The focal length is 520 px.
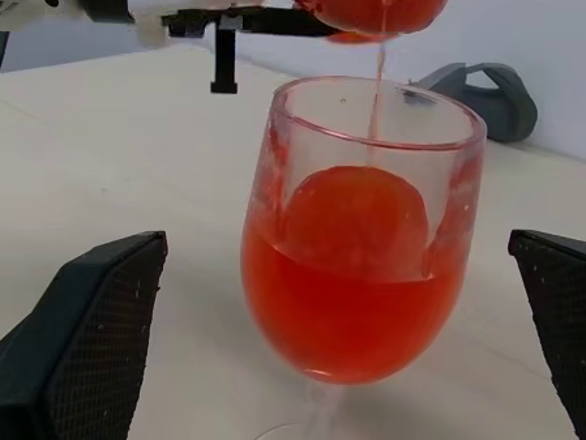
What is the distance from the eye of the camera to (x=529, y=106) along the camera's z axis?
0.568 metres

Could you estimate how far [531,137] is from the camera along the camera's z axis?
0.624m

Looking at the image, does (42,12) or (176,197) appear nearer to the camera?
(42,12)

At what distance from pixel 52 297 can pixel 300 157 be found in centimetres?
9.1

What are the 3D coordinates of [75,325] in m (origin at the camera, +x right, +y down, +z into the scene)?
(-0.027, 0.013, 0.065)

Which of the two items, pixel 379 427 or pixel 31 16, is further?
pixel 379 427

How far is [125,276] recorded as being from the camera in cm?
8.1

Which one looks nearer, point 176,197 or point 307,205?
point 307,205

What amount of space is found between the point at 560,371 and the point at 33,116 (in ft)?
1.954

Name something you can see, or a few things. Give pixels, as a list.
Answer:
- wine glass [363,264]

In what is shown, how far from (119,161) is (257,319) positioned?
0.362m

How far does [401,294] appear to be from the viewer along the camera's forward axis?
152mm

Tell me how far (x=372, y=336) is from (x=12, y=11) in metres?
0.187

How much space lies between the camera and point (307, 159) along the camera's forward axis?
0.148 m

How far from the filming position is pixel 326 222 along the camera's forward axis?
148 mm

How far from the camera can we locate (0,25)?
0.684ft

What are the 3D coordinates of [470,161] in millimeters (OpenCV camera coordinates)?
(55, -18, 159)

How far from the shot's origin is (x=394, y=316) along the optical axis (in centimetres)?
15.4
